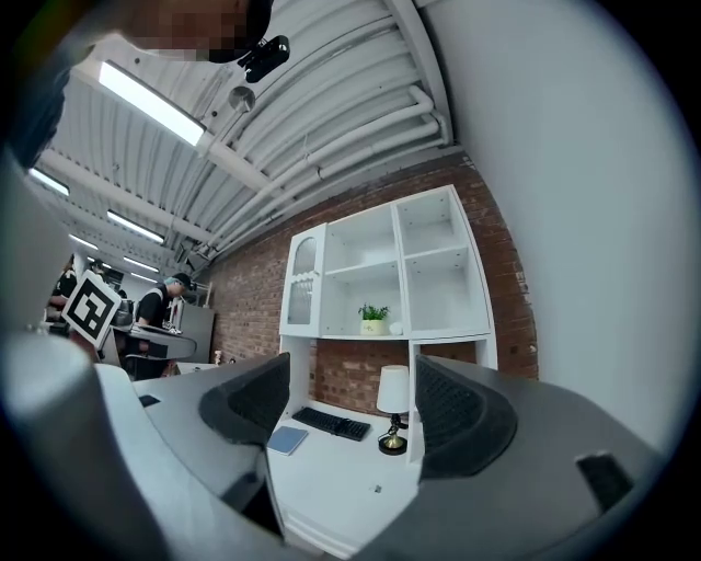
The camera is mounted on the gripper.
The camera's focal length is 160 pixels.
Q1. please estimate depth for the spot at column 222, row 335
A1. About 193.7 cm

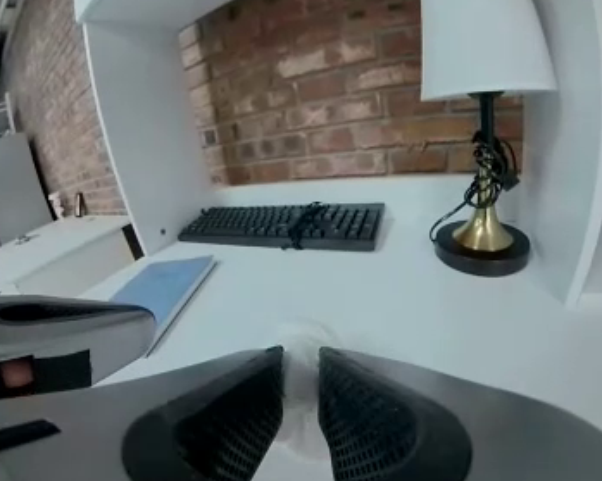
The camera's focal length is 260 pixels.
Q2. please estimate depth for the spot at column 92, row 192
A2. About 123.3 cm

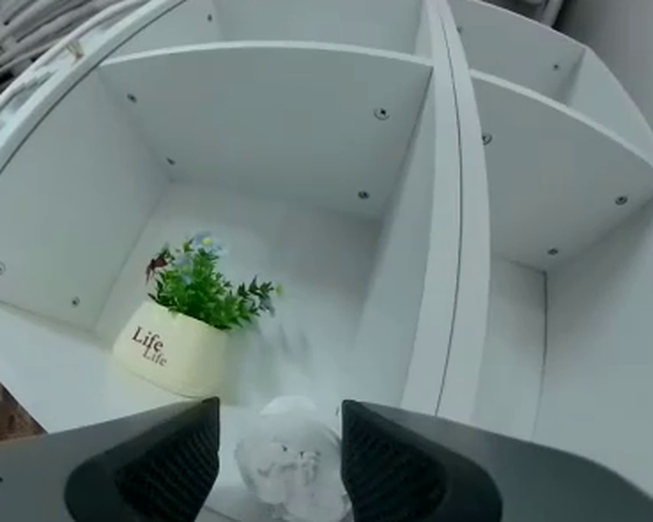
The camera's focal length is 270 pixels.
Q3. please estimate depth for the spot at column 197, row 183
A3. About 42.2 cm

